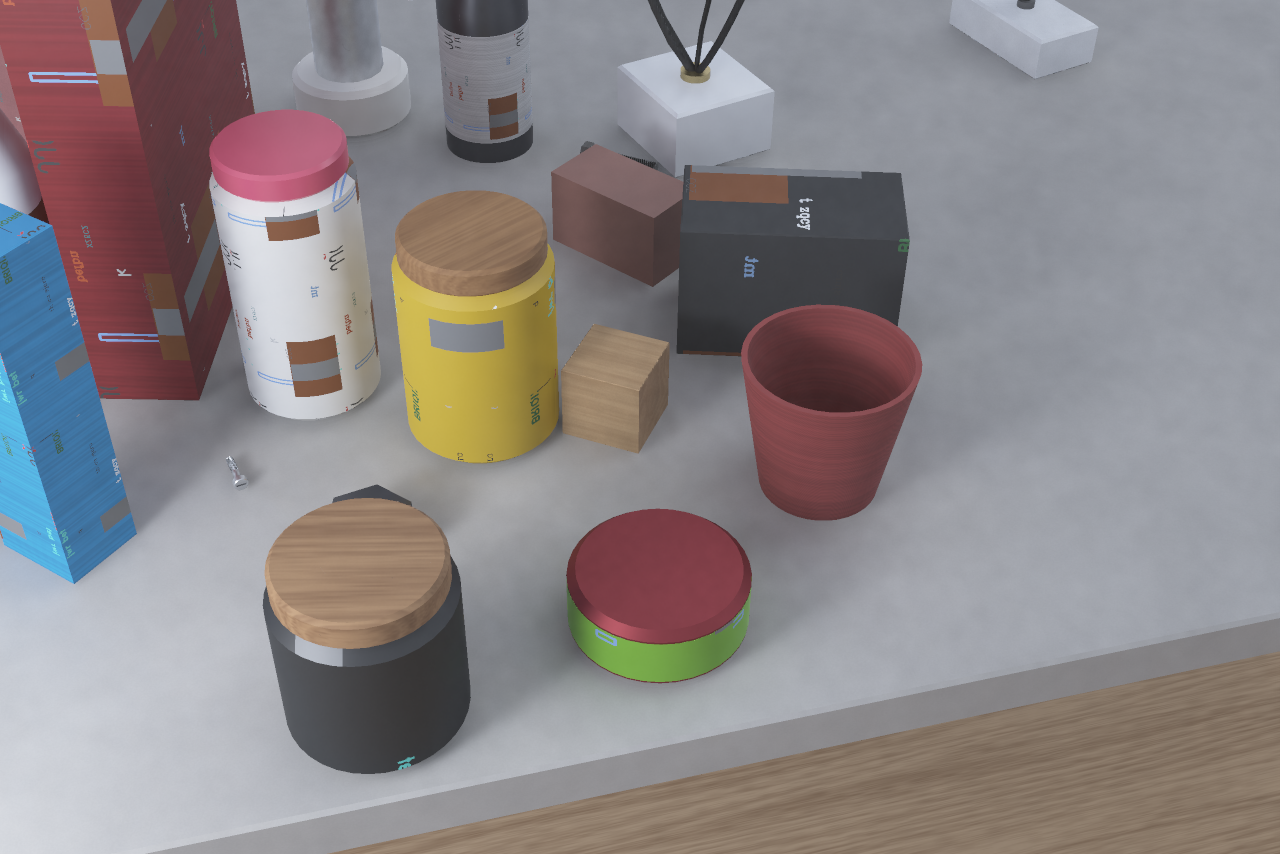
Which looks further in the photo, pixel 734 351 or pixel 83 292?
pixel 734 351

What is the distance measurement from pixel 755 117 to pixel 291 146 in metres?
0.371

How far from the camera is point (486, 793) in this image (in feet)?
2.262

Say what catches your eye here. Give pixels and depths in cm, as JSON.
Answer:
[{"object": "box", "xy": [784, 248], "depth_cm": 85.6}]

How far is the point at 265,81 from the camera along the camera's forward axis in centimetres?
114.0

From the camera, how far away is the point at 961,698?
0.736m

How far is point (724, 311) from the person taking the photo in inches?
34.84

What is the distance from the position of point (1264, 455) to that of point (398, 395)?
0.464 metres

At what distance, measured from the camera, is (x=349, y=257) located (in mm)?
806

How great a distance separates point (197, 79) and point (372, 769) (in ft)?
1.298

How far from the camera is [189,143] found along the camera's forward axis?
843 millimetres

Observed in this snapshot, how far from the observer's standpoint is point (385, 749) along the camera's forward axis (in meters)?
0.669

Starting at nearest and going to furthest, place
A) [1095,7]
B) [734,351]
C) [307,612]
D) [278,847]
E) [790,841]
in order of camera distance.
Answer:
[307,612] → [278,847] → [734,351] → [1095,7] → [790,841]

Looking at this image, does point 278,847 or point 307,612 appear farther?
point 278,847

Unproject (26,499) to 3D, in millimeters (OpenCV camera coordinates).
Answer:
(-284, 34, 742)

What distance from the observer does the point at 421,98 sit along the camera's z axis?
1123 millimetres

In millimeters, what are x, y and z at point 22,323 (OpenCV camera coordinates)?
(-262, -44, 679)

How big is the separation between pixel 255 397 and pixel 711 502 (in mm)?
253
